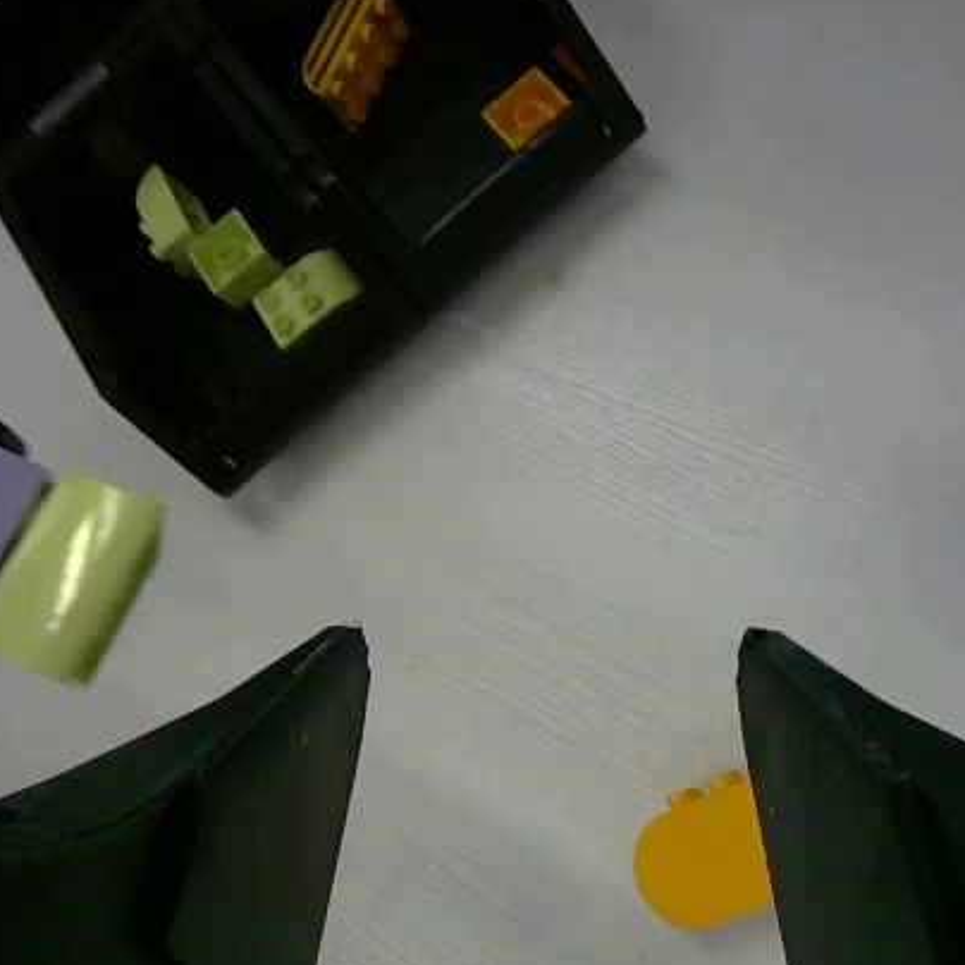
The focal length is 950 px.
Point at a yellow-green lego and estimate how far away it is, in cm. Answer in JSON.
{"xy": [230, 259], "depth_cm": 44.4}
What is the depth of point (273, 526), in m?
0.427
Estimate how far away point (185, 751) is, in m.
0.093
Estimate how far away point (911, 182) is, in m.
0.373
